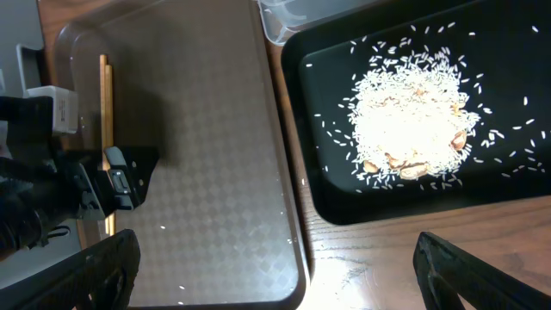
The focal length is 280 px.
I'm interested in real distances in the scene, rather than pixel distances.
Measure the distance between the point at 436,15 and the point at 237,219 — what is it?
0.294 meters

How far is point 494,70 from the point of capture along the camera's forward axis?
0.251 metres

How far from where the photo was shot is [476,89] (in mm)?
256

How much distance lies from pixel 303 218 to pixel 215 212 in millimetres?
106

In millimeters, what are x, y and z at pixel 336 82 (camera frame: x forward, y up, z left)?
(291, 75, -66)

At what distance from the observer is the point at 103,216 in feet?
0.879

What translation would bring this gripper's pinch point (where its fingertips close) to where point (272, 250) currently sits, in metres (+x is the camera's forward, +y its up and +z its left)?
(0.222, -0.074, 0.000)

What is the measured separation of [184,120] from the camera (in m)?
0.342

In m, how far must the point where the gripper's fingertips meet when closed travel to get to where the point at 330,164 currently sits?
0.212

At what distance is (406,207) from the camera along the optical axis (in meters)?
0.274

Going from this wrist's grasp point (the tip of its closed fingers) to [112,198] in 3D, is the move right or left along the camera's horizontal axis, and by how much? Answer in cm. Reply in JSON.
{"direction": "left", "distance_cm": 16.0}

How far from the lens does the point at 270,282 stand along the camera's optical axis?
12.55 inches

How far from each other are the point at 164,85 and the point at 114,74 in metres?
0.081

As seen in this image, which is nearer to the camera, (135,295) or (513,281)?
(513,281)

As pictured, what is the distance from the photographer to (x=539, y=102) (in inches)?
9.57

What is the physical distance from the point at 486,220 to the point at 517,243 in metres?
0.031

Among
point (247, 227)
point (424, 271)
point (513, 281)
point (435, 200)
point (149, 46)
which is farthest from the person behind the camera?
point (149, 46)

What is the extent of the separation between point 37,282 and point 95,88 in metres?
0.391

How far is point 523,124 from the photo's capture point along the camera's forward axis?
0.247 m

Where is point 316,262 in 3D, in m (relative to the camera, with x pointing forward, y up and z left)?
(0.304, -0.118, -0.047)

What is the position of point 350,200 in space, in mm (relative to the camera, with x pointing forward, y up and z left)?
(292, -48, -81)

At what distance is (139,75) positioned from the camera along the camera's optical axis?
358 millimetres

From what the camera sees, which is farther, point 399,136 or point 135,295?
point 135,295

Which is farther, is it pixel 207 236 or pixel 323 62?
pixel 207 236

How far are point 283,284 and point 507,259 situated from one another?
21.8cm

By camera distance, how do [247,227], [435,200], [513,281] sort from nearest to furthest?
[513,281] < [435,200] < [247,227]

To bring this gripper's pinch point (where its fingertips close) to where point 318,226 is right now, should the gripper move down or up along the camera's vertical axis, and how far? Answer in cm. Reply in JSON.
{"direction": "down", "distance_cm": 4.4}
